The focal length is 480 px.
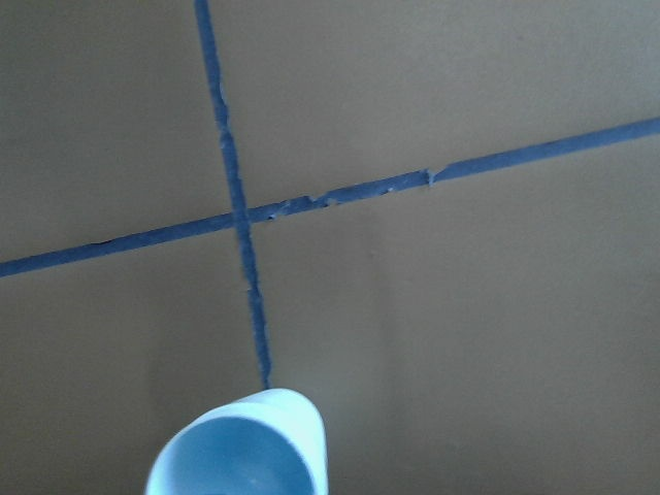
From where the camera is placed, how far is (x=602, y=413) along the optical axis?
28.6 cm

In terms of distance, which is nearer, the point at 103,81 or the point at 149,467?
the point at 149,467

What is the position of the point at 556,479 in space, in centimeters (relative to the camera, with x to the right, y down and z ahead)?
(13.5, 14.0, 28.6)

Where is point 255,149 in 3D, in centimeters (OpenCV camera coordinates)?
(-5.1, -6.5, 31.8)

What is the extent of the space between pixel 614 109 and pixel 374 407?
0.787 ft

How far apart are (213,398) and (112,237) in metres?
0.127

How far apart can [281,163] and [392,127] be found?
7.7 cm

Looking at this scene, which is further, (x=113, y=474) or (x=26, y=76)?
(x=26, y=76)

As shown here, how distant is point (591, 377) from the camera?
0.946 feet

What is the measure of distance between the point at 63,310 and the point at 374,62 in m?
0.267

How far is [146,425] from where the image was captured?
0.311 metres

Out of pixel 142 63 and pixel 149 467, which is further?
pixel 142 63

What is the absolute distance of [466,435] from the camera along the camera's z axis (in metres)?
0.292

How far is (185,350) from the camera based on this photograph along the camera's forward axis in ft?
1.023

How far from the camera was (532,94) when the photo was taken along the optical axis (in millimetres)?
304

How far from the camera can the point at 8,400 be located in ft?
1.051

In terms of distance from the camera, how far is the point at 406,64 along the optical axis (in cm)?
31.3

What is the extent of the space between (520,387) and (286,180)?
19.6 centimetres

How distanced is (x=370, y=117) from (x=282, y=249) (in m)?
0.104

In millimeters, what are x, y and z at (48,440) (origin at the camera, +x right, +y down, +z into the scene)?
(-188, 130, 316)

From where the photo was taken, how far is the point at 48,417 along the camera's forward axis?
12.48 inches
